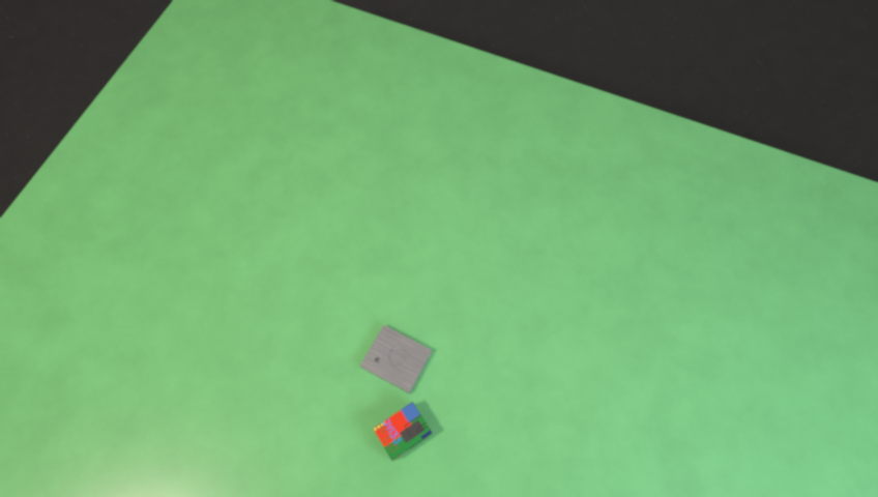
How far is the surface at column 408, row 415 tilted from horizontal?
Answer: 0°
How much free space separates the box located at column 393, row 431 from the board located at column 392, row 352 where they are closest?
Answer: 0.016 metres
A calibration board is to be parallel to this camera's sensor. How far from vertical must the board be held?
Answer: 67°
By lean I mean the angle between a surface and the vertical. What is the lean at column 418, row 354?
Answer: 90°
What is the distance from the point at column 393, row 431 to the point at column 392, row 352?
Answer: 0.124 metres
